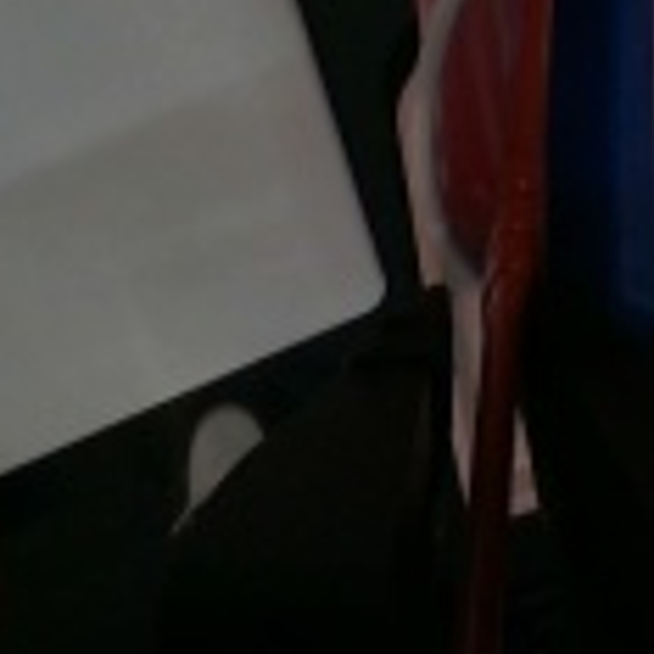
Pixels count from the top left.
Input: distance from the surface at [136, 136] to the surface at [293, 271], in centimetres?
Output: Roughly 6.4 centimeters
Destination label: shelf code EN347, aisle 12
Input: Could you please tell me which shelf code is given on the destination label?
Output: The shelf code on the label is EN347.
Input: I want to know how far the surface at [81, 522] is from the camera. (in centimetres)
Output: Roughly 35.0 centimeters
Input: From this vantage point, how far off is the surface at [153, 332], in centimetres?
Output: Roughly 29.0 centimeters
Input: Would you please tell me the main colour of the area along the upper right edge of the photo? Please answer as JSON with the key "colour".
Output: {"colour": "dark blue"}
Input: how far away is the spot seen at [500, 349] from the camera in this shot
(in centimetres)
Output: Roughly 11.2 centimeters
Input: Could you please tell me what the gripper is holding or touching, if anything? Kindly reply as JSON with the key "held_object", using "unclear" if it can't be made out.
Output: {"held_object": "unclear"}
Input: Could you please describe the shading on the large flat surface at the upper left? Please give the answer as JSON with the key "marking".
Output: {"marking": "a lighter area at the top and a slightly darker area below, meeting along a slanted line"}
